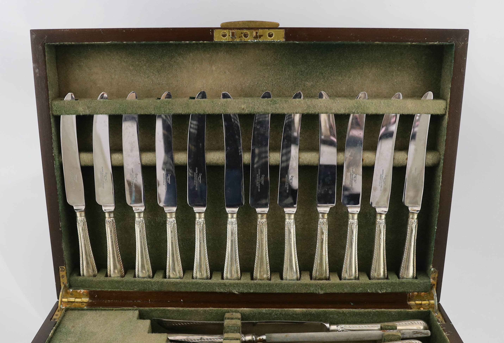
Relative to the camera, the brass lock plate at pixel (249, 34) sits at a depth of 590 mm.
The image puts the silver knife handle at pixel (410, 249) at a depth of 639 mm.
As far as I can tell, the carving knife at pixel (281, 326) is 645 mm from the camera.
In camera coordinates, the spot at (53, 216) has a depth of 634 mm.
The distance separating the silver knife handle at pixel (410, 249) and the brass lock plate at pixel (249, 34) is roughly 316 mm.
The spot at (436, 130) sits 635 mm from the camera.
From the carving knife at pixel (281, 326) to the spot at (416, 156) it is 257 mm.
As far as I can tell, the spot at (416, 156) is 615 mm from the camera.
